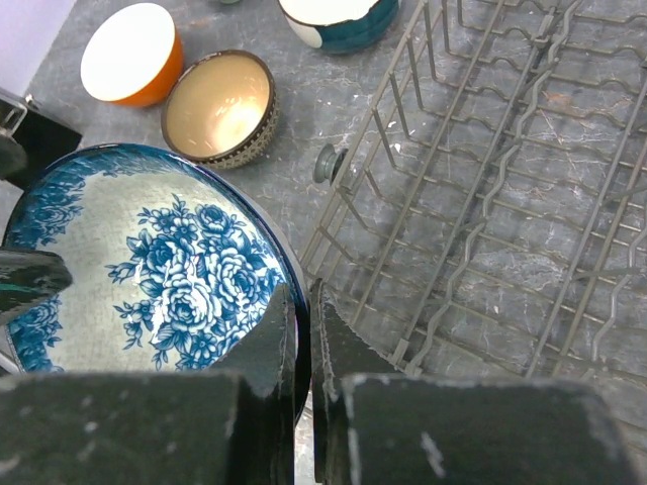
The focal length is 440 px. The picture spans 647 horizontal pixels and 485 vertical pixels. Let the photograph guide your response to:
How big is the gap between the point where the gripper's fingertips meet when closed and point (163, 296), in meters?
0.07

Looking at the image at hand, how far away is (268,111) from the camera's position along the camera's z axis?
0.36 metres

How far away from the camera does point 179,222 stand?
0.17m

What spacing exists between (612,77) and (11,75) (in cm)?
73.2

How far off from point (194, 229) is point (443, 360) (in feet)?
0.74

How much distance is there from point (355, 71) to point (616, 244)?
0.27 m

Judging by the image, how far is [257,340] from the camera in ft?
0.31

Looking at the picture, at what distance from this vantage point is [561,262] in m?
0.32

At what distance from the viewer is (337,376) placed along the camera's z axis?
0.244ft

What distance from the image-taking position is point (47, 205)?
0.491ft

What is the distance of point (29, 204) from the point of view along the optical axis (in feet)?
0.48

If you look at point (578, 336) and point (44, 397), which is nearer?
point (44, 397)

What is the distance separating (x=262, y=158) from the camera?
425 mm

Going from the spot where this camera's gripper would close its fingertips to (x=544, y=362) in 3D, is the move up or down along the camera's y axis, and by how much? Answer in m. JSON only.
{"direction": "down", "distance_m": 0.066}

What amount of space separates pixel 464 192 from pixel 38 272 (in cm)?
30.0

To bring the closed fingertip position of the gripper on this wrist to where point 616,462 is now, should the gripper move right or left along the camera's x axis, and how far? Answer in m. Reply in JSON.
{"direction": "right", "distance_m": 0.027}

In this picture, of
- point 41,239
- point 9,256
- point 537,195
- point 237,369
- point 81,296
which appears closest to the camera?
point 237,369

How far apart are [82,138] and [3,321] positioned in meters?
0.45

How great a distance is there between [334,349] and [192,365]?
11.8 centimetres

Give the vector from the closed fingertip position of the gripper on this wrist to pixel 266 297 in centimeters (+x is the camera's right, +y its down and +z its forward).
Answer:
(-1.7, 0.5, 2.5)

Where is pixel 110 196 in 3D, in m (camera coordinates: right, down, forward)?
(-0.078, -0.017, 0.157)

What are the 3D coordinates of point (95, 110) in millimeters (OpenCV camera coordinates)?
(-276, -160, 518)

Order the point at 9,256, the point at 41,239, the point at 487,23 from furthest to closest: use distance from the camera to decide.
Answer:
the point at 487,23, the point at 41,239, the point at 9,256

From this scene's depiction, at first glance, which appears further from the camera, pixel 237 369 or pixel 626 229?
pixel 626 229

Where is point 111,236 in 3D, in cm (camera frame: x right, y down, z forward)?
(-8.5, -0.2, 17.2)

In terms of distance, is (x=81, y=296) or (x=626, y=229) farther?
(x=626, y=229)

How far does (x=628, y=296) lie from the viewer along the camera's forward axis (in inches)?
11.89
